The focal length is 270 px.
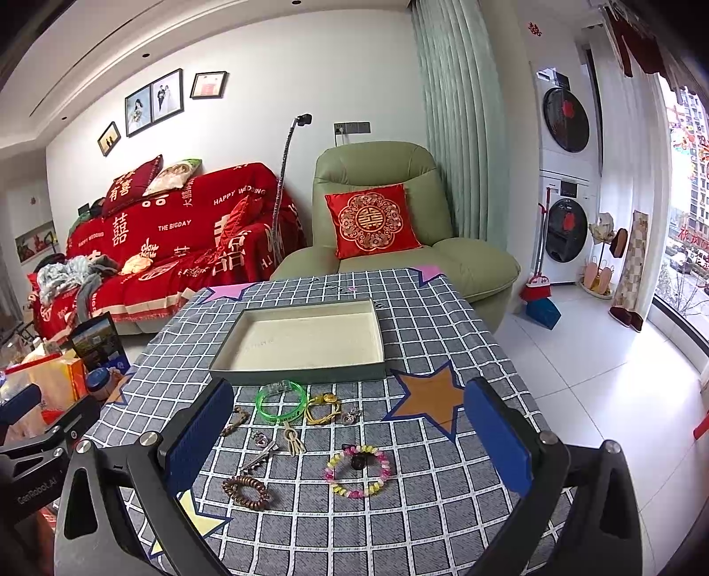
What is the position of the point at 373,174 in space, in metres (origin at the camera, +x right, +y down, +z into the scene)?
(0.144, -0.712, 1.392)

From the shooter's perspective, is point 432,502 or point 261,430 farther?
point 261,430

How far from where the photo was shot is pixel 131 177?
152.4 centimetres

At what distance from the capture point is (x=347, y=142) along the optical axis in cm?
171.6

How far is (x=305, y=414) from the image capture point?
0.359 m

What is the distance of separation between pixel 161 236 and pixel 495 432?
2191 mm

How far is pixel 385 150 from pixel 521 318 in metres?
1.319

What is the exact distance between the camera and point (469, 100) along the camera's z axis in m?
0.962

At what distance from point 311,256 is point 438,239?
708 mm

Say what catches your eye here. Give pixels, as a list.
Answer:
- brown coil bracelet (246, 488)
- pastel bead bracelet (359, 472)
- empty tray (248, 370)
- green bangle (282, 401)

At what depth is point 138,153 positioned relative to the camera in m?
1.599

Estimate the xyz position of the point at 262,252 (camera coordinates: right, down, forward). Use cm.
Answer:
(-37.7, -22.4, 115.9)

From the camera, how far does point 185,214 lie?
1.624m

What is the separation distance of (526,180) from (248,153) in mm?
1830

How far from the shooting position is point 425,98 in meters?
1.472

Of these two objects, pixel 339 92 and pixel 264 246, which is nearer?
pixel 264 246

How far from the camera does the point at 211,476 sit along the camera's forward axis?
0.262 m
